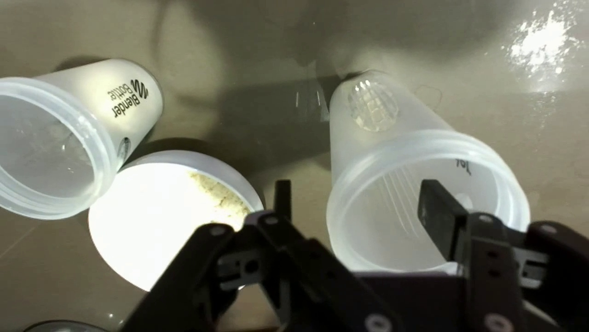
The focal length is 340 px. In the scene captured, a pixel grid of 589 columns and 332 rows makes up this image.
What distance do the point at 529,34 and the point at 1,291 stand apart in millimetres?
683

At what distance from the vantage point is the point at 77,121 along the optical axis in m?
0.20

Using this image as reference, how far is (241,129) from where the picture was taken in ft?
1.10

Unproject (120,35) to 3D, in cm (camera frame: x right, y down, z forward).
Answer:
(-15.4, -11.6, 29.7)

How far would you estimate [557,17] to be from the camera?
282 mm

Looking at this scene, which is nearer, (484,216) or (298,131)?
(484,216)

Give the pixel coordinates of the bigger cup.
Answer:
(356, 138)

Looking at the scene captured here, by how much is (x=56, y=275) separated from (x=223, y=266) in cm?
45.3

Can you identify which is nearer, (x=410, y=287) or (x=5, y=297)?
(x=410, y=287)

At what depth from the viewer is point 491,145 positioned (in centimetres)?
33.8

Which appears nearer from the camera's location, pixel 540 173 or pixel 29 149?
pixel 29 149

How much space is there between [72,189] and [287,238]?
218 mm

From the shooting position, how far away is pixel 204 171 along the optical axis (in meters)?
0.28

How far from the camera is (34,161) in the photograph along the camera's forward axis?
0.25 m

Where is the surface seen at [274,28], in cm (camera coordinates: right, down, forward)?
(-1.9, -11.9, 29.1)

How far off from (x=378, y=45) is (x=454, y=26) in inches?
2.55

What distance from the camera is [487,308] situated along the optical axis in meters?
0.07

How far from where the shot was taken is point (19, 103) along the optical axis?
22.8 cm
